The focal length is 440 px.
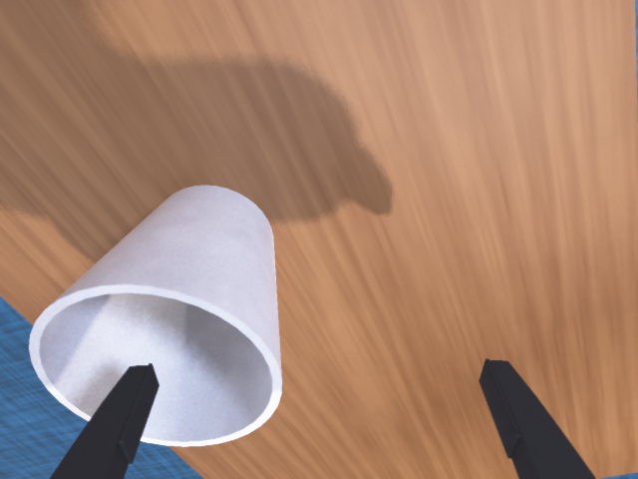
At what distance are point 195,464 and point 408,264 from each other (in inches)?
9.36

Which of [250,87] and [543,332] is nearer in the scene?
[250,87]

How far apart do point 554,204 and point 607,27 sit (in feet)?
0.23

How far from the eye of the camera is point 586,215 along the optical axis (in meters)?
0.20

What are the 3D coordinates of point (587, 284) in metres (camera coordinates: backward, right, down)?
(-0.218, 0.134, 0.023)

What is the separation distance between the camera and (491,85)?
164mm

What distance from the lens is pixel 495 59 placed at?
159 mm

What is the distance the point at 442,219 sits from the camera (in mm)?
199

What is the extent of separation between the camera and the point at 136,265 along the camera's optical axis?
12.9 centimetres

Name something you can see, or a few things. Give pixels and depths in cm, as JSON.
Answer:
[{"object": "cup", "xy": [180, 339], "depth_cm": 19.4}]

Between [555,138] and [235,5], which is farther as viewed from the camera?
[555,138]

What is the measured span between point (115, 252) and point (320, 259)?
3.88 inches

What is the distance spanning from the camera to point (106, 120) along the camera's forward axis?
0.579ft

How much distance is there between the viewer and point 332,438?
0.995 ft

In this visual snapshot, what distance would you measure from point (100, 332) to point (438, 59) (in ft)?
0.54

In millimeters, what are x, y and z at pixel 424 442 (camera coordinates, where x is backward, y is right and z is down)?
(-303, 73, 141)

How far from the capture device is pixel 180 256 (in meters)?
0.14

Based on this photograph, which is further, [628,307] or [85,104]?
[628,307]
